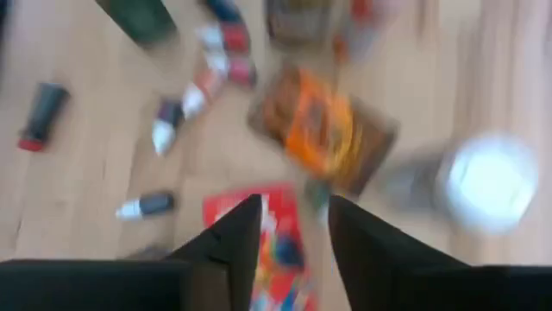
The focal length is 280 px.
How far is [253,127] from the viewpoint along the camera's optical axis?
0.247 m

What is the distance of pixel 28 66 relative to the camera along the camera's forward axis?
272 millimetres

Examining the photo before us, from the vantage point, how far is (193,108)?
0.836 ft

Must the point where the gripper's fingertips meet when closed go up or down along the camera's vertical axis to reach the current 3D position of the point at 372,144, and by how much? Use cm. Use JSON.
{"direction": "up", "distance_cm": 3.0}

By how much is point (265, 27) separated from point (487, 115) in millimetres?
228

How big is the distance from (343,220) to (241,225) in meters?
0.032

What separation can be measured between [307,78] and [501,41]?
195 millimetres

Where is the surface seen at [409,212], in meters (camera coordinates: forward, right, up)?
(0.253, 0.123, -0.051)

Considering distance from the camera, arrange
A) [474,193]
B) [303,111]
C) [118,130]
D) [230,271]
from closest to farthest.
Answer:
[230,271]
[474,193]
[303,111]
[118,130]

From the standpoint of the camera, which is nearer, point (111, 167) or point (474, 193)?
point (474, 193)

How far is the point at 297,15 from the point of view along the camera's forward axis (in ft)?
0.679

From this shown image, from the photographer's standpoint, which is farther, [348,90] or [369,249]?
[348,90]

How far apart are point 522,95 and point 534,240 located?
0.134 metres

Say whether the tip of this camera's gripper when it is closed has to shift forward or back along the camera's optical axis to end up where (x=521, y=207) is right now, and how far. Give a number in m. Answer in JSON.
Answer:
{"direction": "forward", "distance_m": 0.038}

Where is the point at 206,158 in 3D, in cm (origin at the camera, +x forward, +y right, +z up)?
(26.0, -6.2, -0.1)

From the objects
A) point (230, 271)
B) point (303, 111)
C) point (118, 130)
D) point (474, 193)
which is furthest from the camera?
point (118, 130)

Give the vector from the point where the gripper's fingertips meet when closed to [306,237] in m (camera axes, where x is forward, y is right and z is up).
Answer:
(0.142, 0.019, -0.053)

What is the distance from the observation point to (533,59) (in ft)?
0.878

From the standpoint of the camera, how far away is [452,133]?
0.854 feet

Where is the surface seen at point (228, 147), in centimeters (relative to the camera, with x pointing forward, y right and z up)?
(26.1, -4.2, 0.9)

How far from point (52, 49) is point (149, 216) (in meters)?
0.193

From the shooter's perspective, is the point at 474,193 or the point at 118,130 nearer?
the point at 474,193

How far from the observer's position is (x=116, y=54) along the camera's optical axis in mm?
273

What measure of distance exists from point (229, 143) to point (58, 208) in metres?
0.169

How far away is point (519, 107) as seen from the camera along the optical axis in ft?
0.861

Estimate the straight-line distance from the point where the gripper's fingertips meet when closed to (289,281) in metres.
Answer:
0.126

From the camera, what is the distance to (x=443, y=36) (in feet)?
0.890
